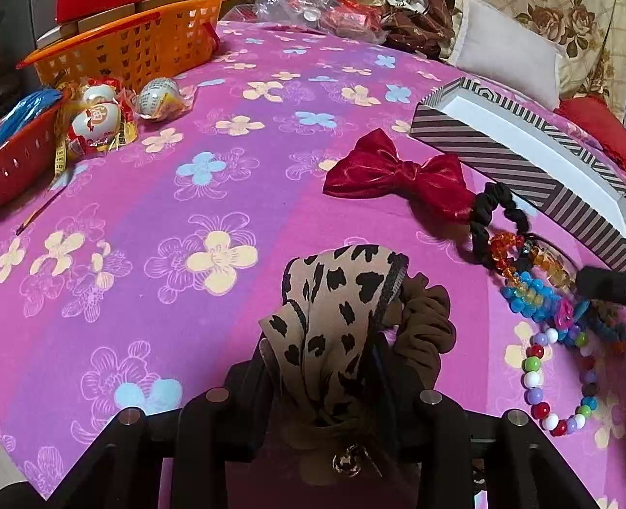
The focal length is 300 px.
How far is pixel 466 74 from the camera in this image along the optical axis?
0.531 metres

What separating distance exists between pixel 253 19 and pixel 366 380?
0.903 meters

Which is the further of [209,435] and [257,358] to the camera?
[257,358]

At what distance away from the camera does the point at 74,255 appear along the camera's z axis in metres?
0.148

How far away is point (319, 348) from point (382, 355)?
2.1 cm

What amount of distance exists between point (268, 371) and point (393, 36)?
95.4 cm

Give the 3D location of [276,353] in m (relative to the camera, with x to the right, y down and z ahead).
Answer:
(-0.013, 0.033, 0.096)

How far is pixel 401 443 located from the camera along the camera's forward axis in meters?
0.061

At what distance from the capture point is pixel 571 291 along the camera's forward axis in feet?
0.435

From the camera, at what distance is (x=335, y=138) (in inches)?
9.60

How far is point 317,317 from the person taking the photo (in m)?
0.101

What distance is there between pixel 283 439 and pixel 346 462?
2.7 cm

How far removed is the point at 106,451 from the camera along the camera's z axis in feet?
0.166

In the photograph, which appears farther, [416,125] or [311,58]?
[311,58]

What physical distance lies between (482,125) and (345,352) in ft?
1.184

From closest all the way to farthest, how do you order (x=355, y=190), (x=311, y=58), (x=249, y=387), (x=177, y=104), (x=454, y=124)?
1. (x=249, y=387)
2. (x=355, y=190)
3. (x=454, y=124)
4. (x=177, y=104)
5. (x=311, y=58)

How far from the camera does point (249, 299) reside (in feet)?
0.464

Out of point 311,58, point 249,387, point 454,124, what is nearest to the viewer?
point 249,387

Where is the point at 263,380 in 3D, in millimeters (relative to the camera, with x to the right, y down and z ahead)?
(-15, 38, 85)

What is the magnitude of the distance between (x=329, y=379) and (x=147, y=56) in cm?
41.0

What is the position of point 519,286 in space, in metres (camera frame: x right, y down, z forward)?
(0.122, 0.017, 0.146)

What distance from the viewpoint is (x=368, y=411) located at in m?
0.096

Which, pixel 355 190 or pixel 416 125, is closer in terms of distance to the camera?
pixel 355 190
